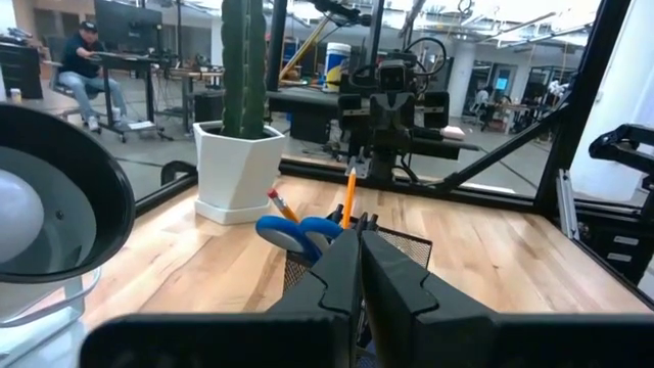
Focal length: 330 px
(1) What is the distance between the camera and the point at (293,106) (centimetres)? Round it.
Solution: The camera is 115 cm from the point at (293,106).
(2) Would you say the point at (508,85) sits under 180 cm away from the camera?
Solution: No.
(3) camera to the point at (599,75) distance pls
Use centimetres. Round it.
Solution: Around 57 cm.
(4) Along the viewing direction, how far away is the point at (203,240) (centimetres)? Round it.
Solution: Looks like 38 cm.
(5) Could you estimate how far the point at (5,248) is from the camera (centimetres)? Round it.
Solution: Somewhere near 17 cm.
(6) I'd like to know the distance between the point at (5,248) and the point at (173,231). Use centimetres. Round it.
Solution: I'd say 22 cm.
